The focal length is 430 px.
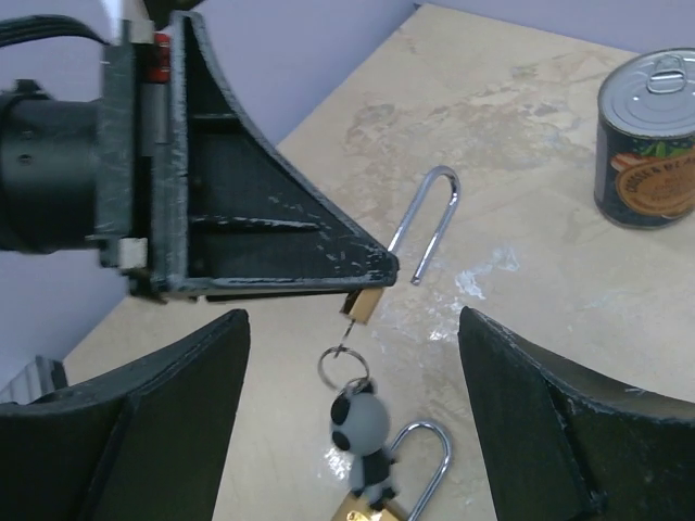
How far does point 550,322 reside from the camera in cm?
33.1

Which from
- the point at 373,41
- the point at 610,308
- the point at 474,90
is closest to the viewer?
the point at 610,308

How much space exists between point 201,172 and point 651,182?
0.938 ft

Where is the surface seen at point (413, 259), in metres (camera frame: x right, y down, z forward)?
(0.055, -0.007, 0.410)

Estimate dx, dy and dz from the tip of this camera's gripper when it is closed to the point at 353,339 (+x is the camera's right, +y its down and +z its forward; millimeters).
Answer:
(-1, 49, 249)

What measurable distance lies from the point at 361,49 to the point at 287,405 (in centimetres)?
49.2

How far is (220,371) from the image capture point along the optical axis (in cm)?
11.8

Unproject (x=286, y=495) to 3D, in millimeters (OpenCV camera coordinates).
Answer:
(-59, 192, 356)

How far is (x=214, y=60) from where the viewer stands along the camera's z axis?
0.15 meters

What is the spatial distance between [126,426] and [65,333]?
25.00 inches

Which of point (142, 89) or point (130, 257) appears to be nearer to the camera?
point (130, 257)

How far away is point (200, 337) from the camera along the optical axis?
0.11 m

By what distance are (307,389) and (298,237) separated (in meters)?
0.27

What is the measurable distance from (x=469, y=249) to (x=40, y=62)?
0.45 meters

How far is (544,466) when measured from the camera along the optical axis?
0.08 meters

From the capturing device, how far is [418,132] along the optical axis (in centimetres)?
48.4

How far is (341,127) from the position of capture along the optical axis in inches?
21.48

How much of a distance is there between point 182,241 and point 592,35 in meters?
0.48

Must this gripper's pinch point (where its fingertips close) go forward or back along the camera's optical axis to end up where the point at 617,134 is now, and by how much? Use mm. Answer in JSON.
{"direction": "forward", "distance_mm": 118}

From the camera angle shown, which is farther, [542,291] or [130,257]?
[542,291]

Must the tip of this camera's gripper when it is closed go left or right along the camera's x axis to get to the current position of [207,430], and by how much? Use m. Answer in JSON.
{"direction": "left", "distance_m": 0.036}

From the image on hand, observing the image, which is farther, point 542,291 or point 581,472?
point 542,291

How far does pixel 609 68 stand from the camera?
1.365 ft

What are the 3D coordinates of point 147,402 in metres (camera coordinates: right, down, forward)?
(-0.038, 0.025, 0.077)

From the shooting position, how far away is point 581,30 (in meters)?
0.44

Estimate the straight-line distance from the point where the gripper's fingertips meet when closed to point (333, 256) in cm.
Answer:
2.6

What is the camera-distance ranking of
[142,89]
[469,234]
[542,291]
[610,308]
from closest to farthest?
1. [142,89]
2. [610,308]
3. [542,291]
4. [469,234]
